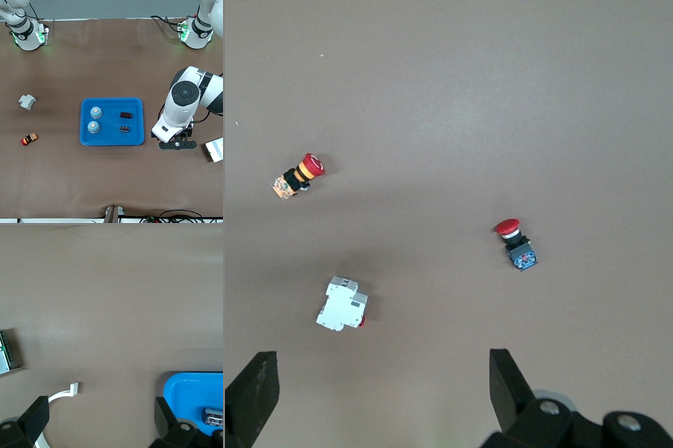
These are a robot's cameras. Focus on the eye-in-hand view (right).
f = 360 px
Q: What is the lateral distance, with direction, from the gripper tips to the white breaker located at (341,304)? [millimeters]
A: 89 mm left, roughly.
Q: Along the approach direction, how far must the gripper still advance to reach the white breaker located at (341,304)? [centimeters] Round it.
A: Around 40 cm forward.
